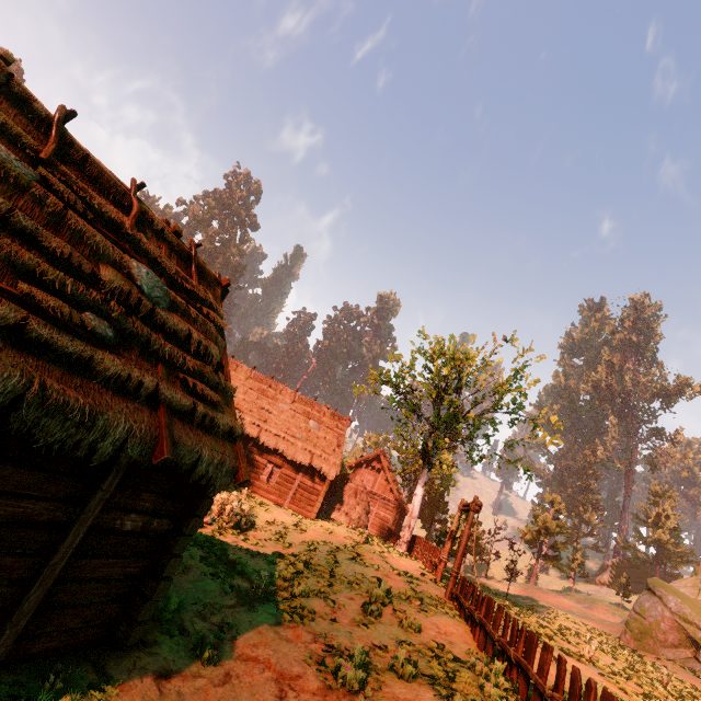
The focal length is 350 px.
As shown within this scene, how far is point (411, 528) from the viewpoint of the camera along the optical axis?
2284 cm

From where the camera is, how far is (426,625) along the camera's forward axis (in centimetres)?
1022

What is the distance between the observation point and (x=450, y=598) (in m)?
12.8

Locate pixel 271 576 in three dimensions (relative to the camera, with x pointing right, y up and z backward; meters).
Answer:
(-2.79, -7.96, -12.34)

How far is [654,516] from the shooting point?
5194 centimetres

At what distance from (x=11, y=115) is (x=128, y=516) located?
23.4 ft

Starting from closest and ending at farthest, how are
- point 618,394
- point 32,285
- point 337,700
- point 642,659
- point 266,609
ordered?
point 32,285, point 337,700, point 266,609, point 642,659, point 618,394

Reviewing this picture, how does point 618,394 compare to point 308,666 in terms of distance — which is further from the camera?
point 618,394

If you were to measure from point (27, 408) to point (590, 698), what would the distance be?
9342 mm

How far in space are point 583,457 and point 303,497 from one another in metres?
66.1

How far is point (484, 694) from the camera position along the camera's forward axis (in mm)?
6809

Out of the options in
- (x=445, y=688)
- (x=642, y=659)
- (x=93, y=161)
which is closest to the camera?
(x=445, y=688)

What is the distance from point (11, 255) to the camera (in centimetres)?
464

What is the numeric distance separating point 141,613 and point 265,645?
289 cm

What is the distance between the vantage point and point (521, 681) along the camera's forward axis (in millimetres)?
7453

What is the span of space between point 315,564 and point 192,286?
11.8 m

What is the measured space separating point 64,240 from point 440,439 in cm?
2377

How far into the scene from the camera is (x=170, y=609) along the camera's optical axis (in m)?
7.48

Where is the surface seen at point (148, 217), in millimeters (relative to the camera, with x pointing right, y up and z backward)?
(-4860, 3201, -8430)

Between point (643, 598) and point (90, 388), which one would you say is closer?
point (90, 388)

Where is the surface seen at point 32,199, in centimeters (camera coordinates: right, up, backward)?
(-495, 234, -546)

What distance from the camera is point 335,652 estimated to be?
7.87 m

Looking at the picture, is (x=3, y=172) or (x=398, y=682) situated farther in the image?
(x=398, y=682)
